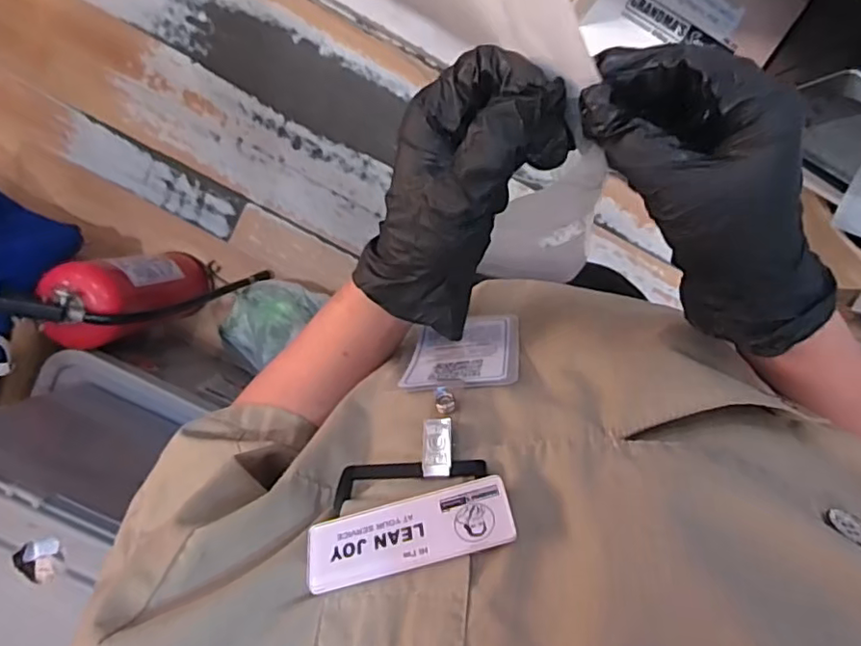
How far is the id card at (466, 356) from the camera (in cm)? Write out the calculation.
Edges: (398, 383), (518, 377)
Real size ≈ 6.5 cm
Size in the image = √((518 − 398)² + (383 − 377)²) = 120 px
Focal length ≈ 600 px
Depth = focal length × real size / size in the image = 600 × 6.5 / 120 = 32.5 cm
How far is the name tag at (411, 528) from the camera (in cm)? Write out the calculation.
Edges: (307, 562), (510, 506)
Real size ≈ 7.6 cm
Size in the image = √((510 − 307)² + (562 − 506)²) = 211 px
Depth = focal length × real size / size in the image = 600 × 7.6 / 211 = 21.6 cm
